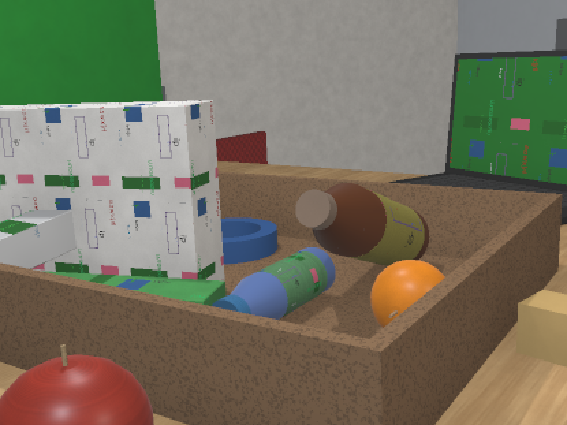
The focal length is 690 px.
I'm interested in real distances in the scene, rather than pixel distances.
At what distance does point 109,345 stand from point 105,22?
1.103 m

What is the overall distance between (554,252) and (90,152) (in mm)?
432

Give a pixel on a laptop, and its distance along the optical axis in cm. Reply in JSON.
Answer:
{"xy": [547, 126], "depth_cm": 99.2}

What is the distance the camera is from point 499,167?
41.97 inches

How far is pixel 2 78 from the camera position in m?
1.226

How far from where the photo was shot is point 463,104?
1118mm

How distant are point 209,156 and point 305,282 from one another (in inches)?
5.45

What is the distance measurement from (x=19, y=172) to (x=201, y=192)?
7.03 inches

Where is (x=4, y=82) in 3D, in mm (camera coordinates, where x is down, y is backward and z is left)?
(-234, -1232, 503)

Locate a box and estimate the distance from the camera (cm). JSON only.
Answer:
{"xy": [93, 172], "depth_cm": 60.3}

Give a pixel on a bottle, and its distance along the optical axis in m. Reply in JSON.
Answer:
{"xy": [362, 224], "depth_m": 0.561}

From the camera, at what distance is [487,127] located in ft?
3.548

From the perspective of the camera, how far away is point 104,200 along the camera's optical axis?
60.5cm

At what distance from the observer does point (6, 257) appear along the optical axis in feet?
1.872

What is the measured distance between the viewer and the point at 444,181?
1.077 metres

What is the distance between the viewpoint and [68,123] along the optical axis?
0.600m

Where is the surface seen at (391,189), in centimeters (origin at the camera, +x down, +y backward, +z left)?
(-2.5, -73.9, -11.5)
